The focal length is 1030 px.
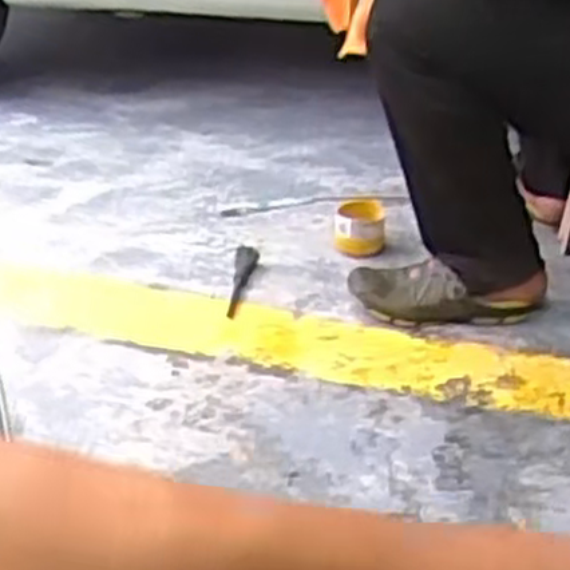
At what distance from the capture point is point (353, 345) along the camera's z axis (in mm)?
1516

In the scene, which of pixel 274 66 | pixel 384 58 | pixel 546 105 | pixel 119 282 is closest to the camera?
pixel 384 58

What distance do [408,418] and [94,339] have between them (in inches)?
19.26

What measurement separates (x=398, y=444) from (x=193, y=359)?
0.338 meters

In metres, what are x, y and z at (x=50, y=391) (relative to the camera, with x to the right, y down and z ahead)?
(-0.323, 0.146, 1.411)

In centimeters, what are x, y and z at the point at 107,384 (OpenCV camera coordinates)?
(-24.9, 14.0, 144.4)

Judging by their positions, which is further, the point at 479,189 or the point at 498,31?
the point at 479,189

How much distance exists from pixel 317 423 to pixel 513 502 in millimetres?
270

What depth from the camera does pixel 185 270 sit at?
171.1 cm

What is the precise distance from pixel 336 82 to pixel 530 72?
1117 millimetres

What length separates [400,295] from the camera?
1599 mm

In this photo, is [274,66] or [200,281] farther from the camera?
[274,66]

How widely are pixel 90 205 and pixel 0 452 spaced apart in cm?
171.3

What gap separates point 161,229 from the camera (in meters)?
1.823

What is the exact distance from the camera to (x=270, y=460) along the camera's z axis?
1289mm

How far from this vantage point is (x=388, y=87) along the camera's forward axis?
137.8 cm

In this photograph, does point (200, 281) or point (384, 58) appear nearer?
point (384, 58)

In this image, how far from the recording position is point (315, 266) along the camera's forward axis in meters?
1.719

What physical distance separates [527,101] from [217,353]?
0.567m

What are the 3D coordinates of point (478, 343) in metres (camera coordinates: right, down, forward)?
(0.281, 0.085, 1.519)

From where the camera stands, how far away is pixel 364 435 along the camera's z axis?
1.340 metres

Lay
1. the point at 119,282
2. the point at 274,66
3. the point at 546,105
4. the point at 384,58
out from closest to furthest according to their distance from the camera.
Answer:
the point at 384,58
the point at 546,105
the point at 119,282
the point at 274,66

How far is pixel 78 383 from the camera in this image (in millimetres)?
1441
